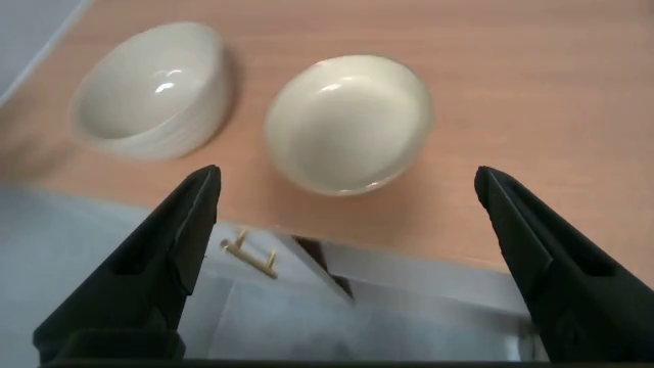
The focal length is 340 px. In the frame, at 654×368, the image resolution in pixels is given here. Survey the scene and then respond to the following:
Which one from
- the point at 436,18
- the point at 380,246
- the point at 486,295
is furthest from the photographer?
the point at 486,295

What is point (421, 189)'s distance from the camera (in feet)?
0.843

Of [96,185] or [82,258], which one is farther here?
[82,258]

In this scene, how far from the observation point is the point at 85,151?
1.276ft

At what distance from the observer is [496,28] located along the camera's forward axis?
312 mm

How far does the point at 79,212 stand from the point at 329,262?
1.455ft

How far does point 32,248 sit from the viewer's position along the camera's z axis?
52.1cm

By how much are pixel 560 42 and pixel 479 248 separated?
20.2cm

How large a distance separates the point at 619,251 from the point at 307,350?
2.952 feet

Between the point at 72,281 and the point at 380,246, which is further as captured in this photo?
the point at 72,281

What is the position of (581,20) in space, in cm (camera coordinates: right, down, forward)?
(22.6, -14.3, 29.1)

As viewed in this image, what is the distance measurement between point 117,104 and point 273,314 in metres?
0.832

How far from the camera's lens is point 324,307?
100.1 centimetres

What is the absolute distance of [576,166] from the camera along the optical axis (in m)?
0.231

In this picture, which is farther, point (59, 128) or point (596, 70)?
point (59, 128)

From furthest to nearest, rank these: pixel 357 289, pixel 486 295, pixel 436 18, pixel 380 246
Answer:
1. pixel 357 289
2. pixel 486 295
3. pixel 436 18
4. pixel 380 246

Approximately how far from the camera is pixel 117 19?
0.509 meters

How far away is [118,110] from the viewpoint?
0.343 m

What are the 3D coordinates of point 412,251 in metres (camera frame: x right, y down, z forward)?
(0.062, 0.049, 0.239)

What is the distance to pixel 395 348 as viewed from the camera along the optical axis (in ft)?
2.972

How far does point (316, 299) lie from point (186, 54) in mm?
822

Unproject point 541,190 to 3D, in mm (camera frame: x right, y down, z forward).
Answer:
(150, 5, 230)

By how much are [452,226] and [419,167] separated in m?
0.055
